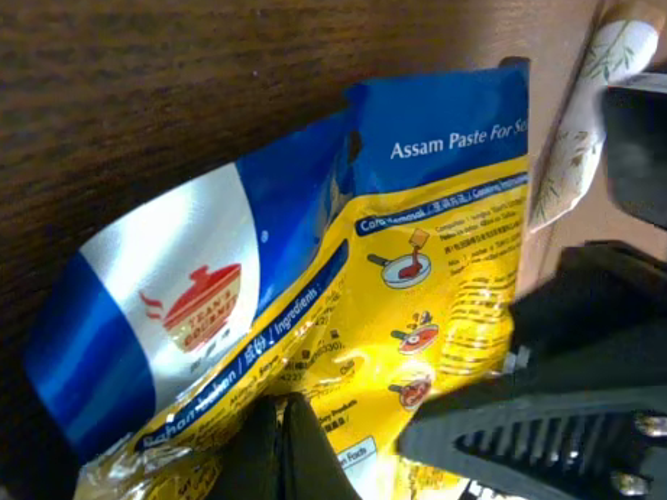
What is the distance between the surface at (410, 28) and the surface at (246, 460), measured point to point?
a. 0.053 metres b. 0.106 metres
b
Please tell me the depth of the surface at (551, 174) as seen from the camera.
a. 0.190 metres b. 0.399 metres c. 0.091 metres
b
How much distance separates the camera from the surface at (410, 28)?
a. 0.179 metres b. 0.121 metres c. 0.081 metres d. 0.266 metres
b
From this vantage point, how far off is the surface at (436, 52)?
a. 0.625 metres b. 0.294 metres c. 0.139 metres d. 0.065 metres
c
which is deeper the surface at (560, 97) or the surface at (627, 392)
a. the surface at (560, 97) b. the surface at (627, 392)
a
